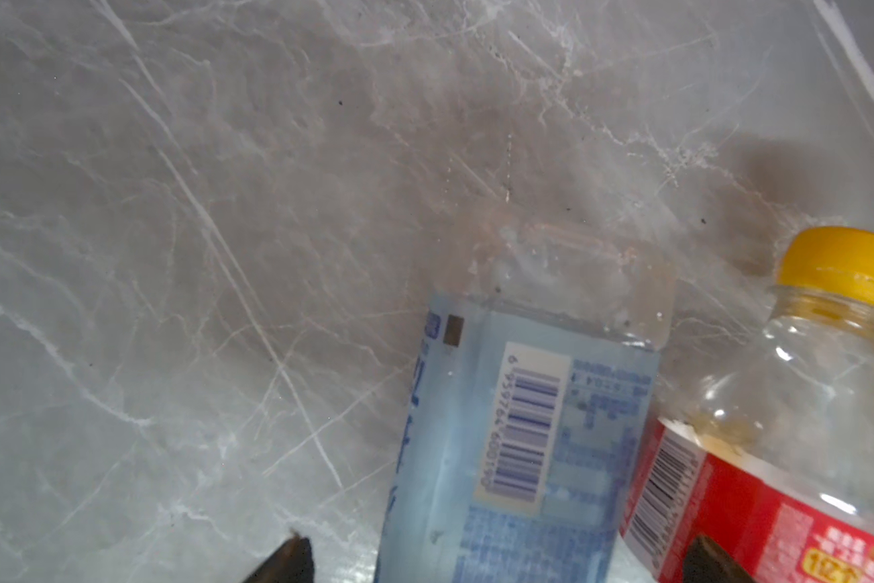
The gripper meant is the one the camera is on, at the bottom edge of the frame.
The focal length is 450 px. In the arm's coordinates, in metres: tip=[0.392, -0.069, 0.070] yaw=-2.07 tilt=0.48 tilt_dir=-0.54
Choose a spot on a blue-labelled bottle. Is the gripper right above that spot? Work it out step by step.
Blue-labelled bottle: pixel (522, 438)
Where the gripper would land: (496, 560)
Offset right in the picture ≈ 0.006 m
Offset up in the picture ≈ 0.025 m
Picture right, in the arm's axes = (cos(yaw), sin(yaw)) = (cos(-2.07), sin(-2.07)) = (-0.479, -0.878)
Picture up, in the arm's axes = (-sin(yaw), cos(yaw)) = (0.878, -0.479)
Move = offset right × picture right + offset up × picture up = 0.006 × (-0.479, -0.878) + 0.025 × (0.878, -0.479) = (0.019, -0.017) m
New position = tip + move = (0.392, -0.069) + (0.019, -0.017) = (0.411, -0.086) m
Length of the move = √(0.019² + (-0.017)²) = 0.025 m
Lined up (within 0.02 m)? 0.025 ≥ 0.02, so no
